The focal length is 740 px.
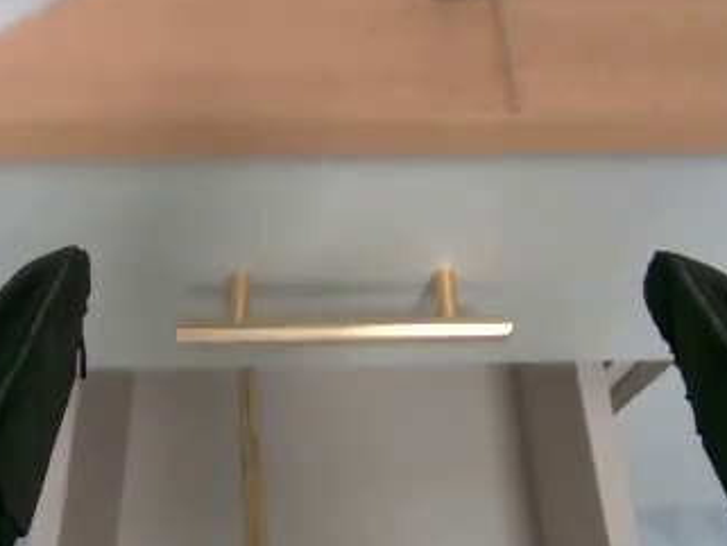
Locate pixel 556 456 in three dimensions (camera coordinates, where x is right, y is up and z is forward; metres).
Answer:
(0.133, -0.128, 0.523)

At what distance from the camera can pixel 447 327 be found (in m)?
0.326

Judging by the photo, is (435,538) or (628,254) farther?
(435,538)

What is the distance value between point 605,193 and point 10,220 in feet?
0.724

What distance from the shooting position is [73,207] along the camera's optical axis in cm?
26.4

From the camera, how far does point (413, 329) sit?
0.323m

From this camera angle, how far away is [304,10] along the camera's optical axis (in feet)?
0.745

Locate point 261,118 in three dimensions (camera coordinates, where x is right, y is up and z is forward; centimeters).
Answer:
(-2.9, 4.4, 20.9)

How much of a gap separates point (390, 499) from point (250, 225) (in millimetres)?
350

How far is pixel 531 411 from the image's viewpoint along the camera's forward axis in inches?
22.75

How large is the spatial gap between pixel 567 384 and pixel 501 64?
0.321 meters

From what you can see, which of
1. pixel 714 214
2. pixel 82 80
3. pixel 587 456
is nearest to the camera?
pixel 82 80

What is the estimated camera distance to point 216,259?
0.305 meters

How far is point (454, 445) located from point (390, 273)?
300mm

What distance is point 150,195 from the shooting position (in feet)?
0.849

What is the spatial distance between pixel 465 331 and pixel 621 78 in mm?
136

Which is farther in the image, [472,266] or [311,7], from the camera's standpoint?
[472,266]

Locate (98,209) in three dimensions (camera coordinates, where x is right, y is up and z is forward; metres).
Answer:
(-0.097, 0.023, 0.265)

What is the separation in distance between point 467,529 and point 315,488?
0.390ft

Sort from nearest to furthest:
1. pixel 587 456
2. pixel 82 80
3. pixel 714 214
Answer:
pixel 82 80 < pixel 714 214 < pixel 587 456

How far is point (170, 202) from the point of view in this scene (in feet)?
0.867

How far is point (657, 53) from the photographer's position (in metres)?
0.229
